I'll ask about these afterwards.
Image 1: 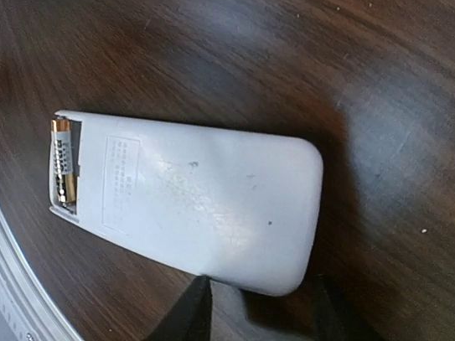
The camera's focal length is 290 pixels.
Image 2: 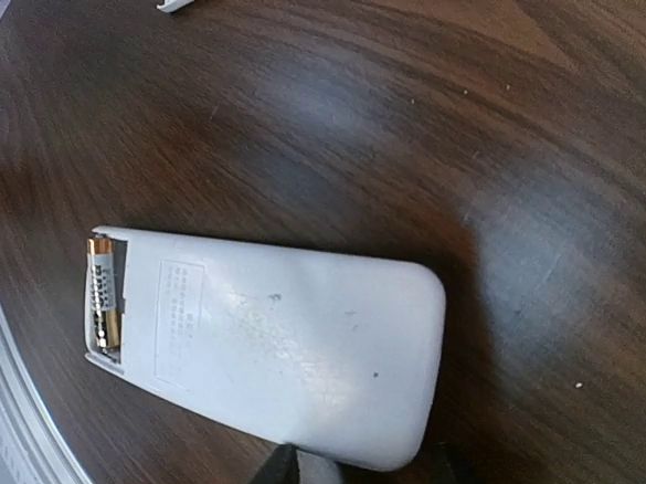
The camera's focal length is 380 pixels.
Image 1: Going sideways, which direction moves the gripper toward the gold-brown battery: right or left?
left
